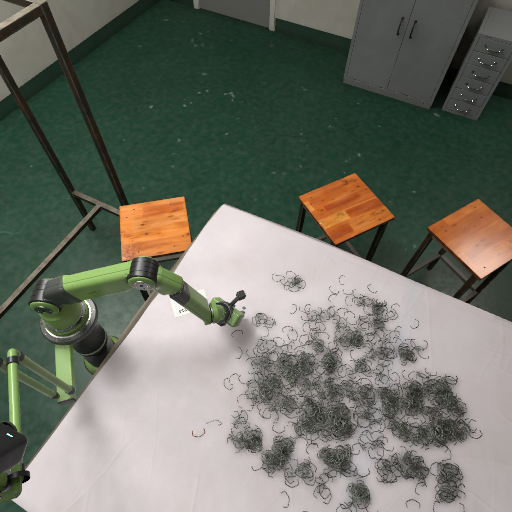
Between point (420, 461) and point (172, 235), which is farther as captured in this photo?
point (172, 235)

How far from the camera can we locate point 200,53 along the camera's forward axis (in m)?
3.611

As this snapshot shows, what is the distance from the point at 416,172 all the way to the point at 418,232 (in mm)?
537

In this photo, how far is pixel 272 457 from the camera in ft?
3.826

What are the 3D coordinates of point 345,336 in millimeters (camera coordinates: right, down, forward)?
(310, 279, 1379)

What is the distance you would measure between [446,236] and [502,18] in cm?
207.2

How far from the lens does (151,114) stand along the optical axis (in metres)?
3.155

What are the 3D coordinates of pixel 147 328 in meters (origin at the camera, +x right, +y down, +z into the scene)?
(-0.379, 0.253, 1.392)

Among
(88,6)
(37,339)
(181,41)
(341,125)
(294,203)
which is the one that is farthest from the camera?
(181,41)

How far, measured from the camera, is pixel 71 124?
3083 millimetres

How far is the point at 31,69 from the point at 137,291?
2.180 m

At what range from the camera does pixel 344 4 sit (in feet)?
11.001

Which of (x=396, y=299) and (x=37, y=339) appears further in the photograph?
(x=37, y=339)

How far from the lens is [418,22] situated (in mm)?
2775

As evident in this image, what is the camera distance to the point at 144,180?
9.122 feet

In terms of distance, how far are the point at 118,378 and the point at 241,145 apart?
6.908ft

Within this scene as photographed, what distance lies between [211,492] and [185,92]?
9.880ft

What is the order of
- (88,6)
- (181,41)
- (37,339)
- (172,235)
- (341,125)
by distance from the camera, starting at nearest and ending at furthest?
1. (172,235)
2. (37,339)
3. (341,125)
4. (88,6)
5. (181,41)

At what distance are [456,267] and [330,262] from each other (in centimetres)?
107.5

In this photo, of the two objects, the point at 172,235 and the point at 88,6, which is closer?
the point at 172,235

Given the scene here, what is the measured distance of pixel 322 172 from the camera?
2.838 m

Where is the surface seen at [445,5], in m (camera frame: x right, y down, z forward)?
(1.249, -1.650, 2.624)

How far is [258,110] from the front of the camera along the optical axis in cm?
319.4
